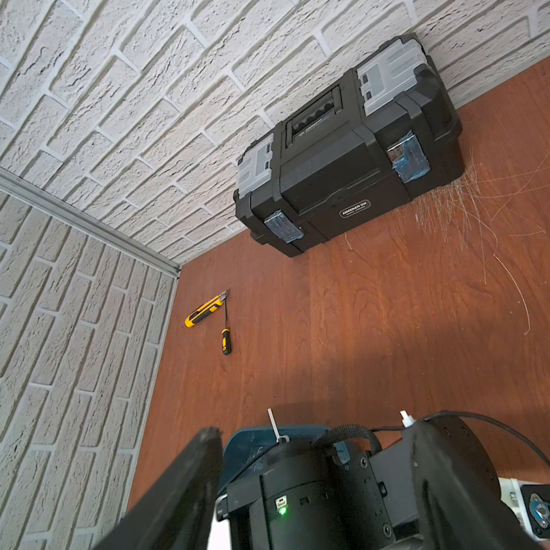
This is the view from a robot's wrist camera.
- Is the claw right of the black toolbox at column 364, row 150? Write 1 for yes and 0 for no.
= 0
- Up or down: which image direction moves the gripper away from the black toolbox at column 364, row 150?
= down
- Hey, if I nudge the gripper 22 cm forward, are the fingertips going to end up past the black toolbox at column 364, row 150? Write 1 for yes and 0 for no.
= 0
